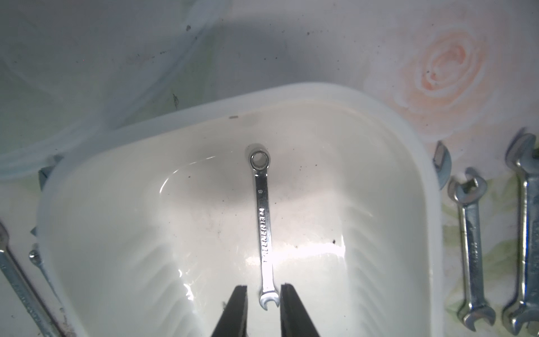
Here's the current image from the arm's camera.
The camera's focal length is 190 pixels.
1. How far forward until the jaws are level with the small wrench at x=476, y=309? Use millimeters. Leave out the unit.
27
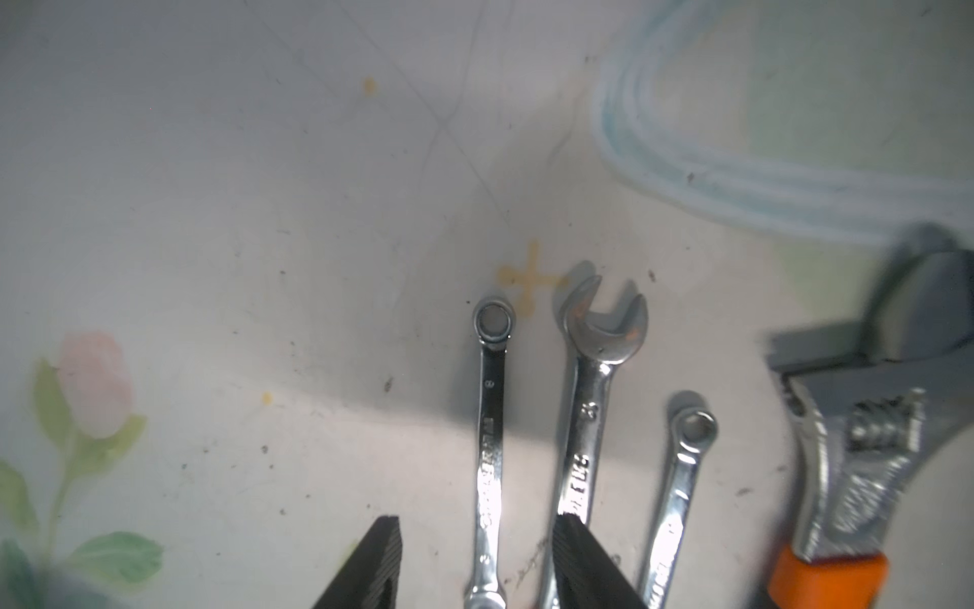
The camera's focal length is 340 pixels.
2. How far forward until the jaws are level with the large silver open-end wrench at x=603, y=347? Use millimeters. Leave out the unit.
35
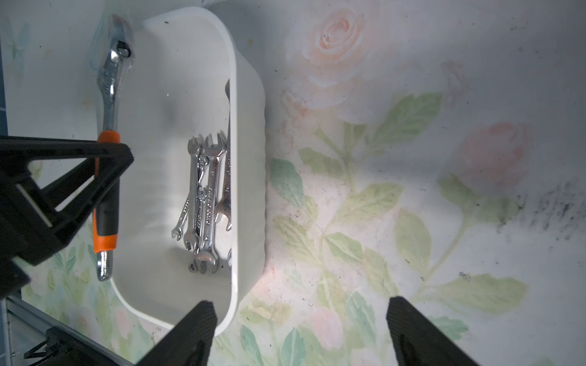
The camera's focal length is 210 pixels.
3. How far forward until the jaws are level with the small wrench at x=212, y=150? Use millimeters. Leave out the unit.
159
